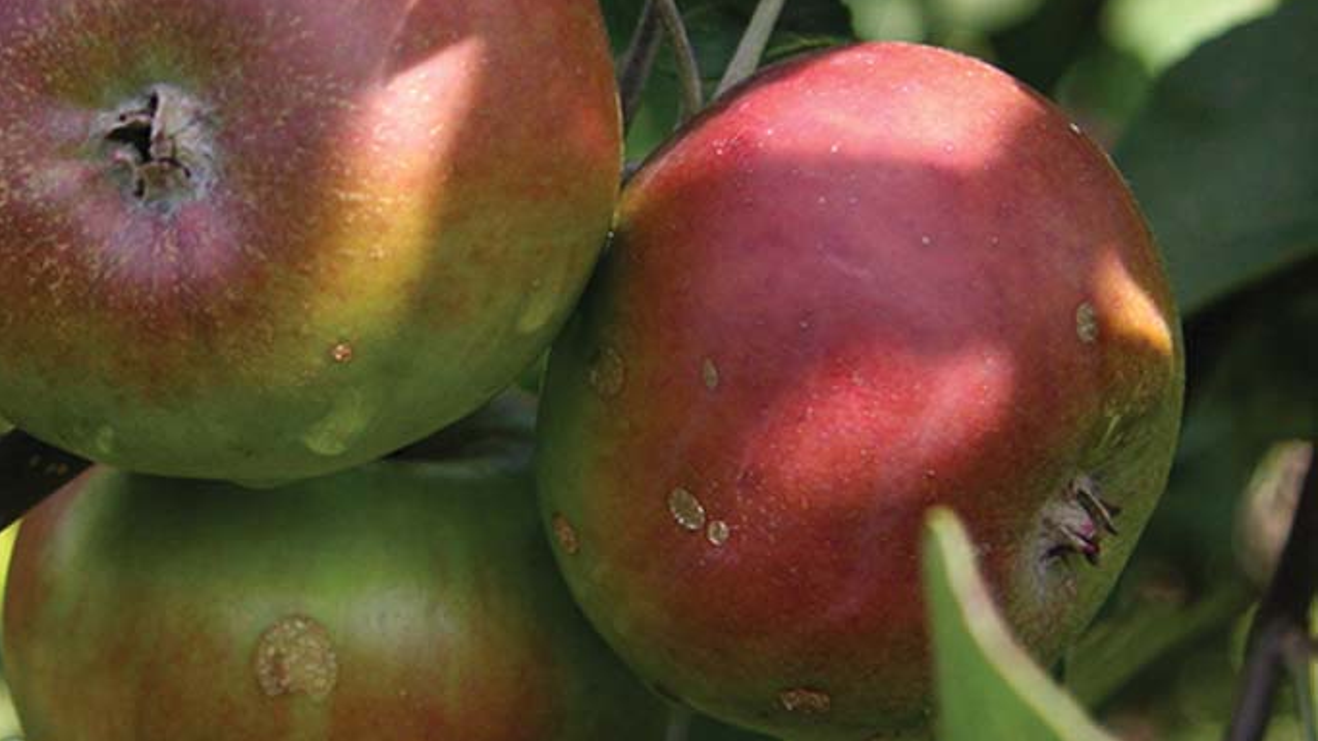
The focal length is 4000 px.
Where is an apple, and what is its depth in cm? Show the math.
Pixel: (857, 384)
Edge pixels: (647, 676), (1054, 112)
Size in pixels = √((1054 − 647)² + (676 − 112)²) = 696 px
Real size ≈ 7.0 cm
Distance from the camera = focal length × real size / size in pixels = 4000 × 7.0 / 696 = 40.2 cm
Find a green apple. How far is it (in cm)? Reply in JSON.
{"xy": [327, 693], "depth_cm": 43.2}
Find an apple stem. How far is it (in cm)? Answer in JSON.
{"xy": [668, 16], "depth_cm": 44.0}
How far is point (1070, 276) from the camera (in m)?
0.40
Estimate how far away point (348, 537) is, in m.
0.44
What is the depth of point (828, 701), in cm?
40.6
